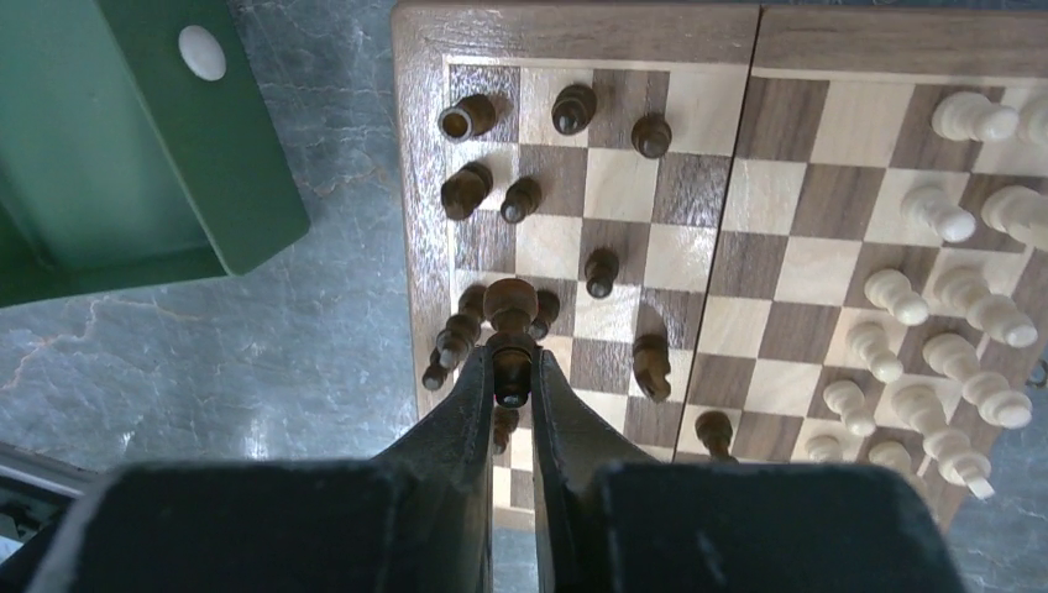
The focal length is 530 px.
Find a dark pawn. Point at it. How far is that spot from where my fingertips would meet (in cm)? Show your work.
Where the fingertips would meet: at (514, 360), depth ~ 14.9 cm
Dark pawn: at (572, 110), depth ~ 18.1 cm
Ahead = object depth - fingertip depth = 18.1 - 14.9 = 3.2 cm
Right of the fingertips ~ 1.9 cm
Down from the fingertips ~ -8.1 cm
Straight-line distance = sqrt(ahead**2 + right**2 + down**2) = sqrt(3.2**2 + 1.9**2 + (-8.1)**2) = 8.9 cm
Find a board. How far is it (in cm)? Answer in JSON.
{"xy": [748, 222], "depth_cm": 22.5}
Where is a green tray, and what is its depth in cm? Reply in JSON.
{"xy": [151, 194], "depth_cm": 29.9}
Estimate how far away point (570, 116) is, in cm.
18.1
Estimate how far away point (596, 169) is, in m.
0.226
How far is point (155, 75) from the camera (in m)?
0.207
